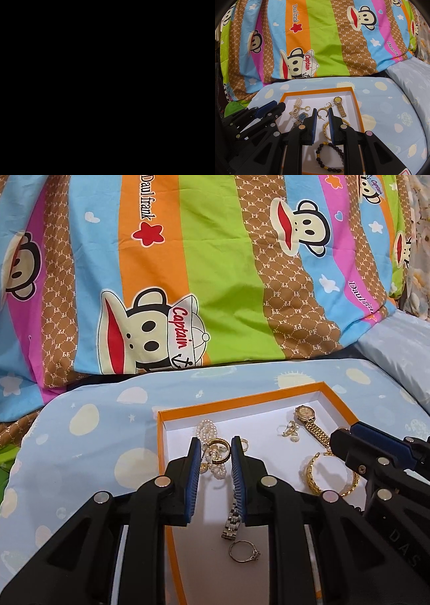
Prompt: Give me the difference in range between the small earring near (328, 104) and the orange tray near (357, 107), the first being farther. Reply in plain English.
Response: Close to 2.1 in.

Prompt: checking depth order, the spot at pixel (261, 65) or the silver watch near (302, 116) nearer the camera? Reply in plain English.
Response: Closer: the silver watch near (302, 116)

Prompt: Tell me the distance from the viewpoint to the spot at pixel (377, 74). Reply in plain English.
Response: It's 12.8 in away.

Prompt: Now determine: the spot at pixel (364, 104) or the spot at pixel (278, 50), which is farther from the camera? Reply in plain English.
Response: The spot at pixel (278, 50).

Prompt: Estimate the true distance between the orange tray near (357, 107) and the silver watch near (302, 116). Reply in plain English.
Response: It's about 5.3 in.

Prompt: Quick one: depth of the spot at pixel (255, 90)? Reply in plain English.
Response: About 17.1 in.

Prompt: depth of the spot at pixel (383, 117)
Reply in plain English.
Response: Approximately 6.3 in.

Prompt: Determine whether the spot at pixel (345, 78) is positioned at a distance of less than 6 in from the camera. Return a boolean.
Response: False

